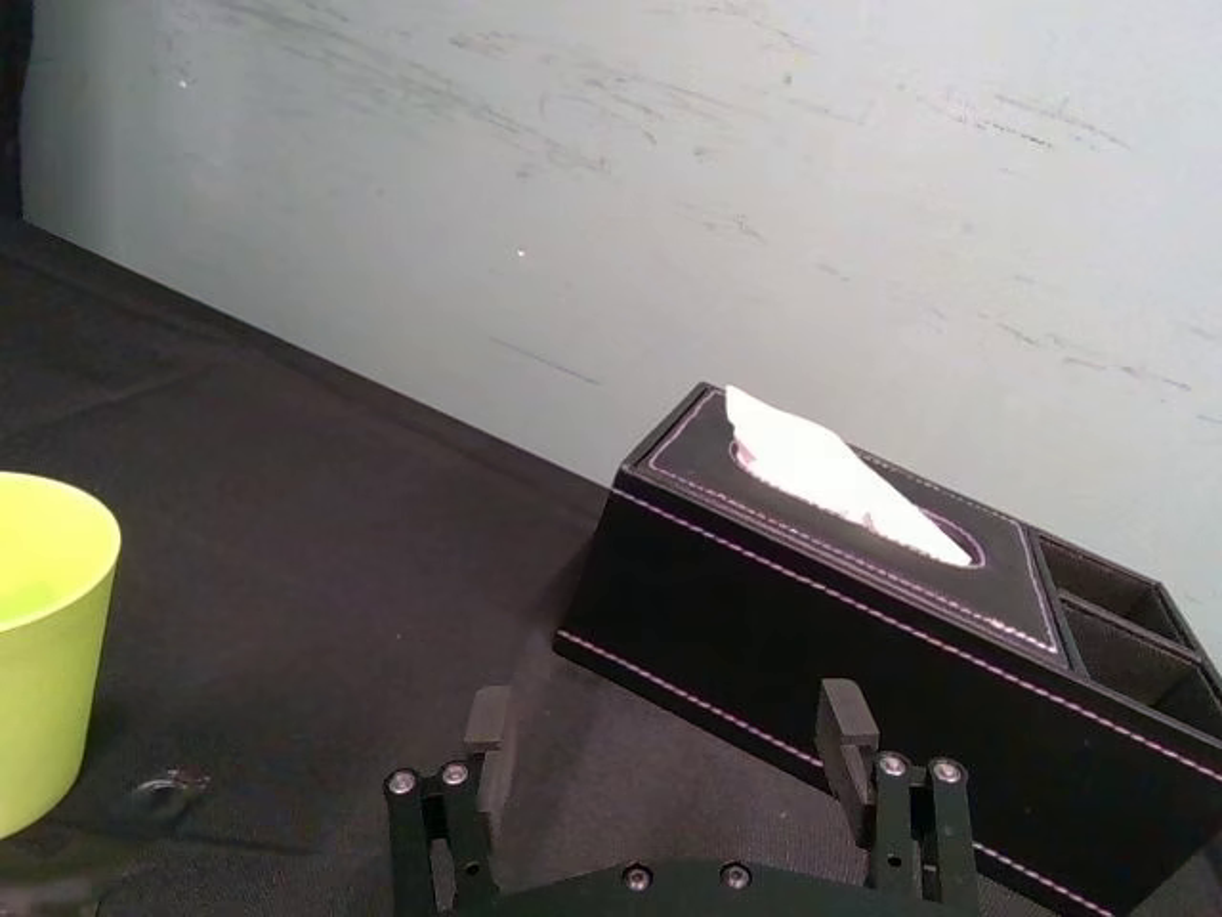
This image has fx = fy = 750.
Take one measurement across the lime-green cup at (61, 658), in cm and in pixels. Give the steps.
Physical size ≈ 8.9 cm
Opposite edges: (61, 482), (61, 801)
Apparent size = 801 - 482 = 319 px
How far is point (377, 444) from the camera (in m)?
0.416
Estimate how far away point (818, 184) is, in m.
0.588
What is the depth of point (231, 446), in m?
0.374
